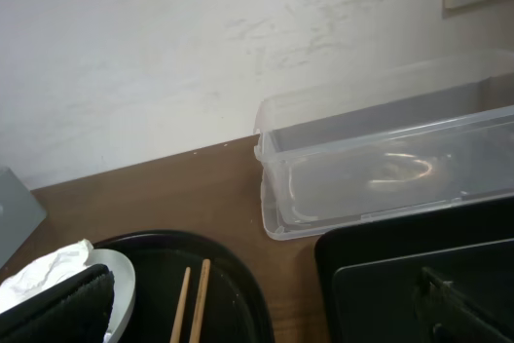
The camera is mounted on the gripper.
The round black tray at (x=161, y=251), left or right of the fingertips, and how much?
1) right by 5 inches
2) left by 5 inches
2
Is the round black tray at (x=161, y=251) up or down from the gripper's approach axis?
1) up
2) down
2
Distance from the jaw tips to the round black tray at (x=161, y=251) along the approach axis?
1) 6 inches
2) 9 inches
2
